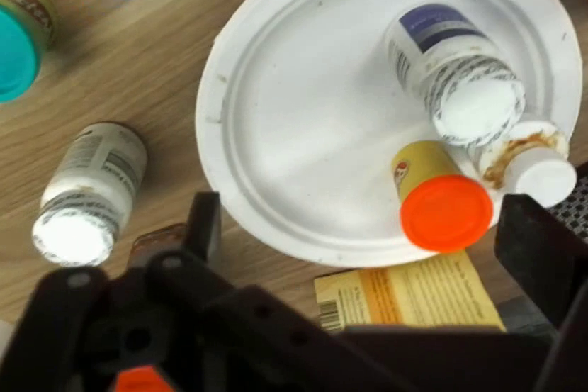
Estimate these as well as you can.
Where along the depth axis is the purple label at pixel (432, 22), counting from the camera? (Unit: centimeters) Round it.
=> 25cm.
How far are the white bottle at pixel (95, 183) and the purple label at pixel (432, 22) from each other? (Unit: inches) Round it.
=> 7in.
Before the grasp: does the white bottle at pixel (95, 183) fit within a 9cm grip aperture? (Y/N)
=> Y.
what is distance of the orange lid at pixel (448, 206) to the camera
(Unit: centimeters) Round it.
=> 28cm.
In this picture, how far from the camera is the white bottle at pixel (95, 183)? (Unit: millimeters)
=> 265mm.
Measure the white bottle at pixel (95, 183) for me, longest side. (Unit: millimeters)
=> 88mm.
